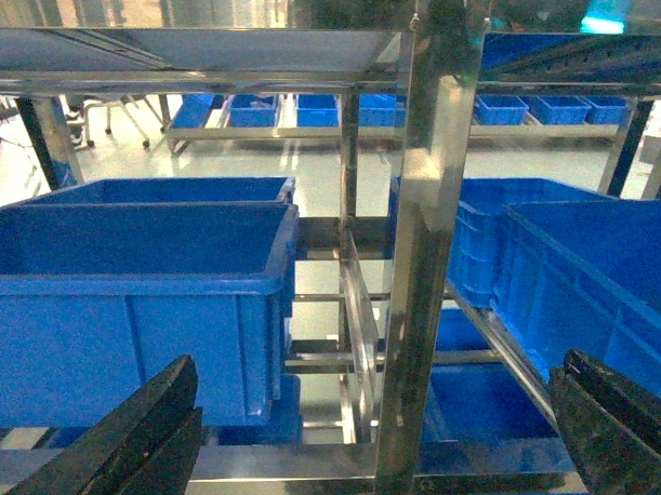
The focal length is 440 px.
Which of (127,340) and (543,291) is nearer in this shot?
(127,340)

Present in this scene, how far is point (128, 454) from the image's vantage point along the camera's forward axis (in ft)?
0.241

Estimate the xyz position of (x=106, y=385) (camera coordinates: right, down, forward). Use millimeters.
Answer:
(-228, 141, 446)

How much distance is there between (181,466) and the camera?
9.3 centimetres

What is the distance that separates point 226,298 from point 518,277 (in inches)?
15.69

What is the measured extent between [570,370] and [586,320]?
1.305ft

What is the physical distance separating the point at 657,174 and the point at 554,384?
3.791 feet

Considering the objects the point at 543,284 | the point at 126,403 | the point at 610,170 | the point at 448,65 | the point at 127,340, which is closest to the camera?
the point at 126,403

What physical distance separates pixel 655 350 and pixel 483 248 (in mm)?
364

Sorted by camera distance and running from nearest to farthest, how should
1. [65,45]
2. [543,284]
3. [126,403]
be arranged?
[126,403] → [65,45] → [543,284]

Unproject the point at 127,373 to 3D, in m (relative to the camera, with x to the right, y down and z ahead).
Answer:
(-0.203, 0.127, 0.438)

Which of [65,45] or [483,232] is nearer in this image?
[65,45]

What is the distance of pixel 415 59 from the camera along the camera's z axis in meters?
0.231

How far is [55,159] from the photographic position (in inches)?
40.95

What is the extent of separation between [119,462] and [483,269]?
2.250 feet

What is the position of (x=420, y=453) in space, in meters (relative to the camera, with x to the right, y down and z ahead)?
(0.093, 0.214, 0.443)

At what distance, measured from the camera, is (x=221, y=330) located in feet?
1.360

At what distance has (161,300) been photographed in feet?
1.321

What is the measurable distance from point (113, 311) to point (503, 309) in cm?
51.1

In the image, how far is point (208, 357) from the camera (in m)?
0.428

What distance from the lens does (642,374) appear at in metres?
0.352

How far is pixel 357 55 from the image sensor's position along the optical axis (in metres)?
0.364

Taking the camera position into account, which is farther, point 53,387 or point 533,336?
point 533,336
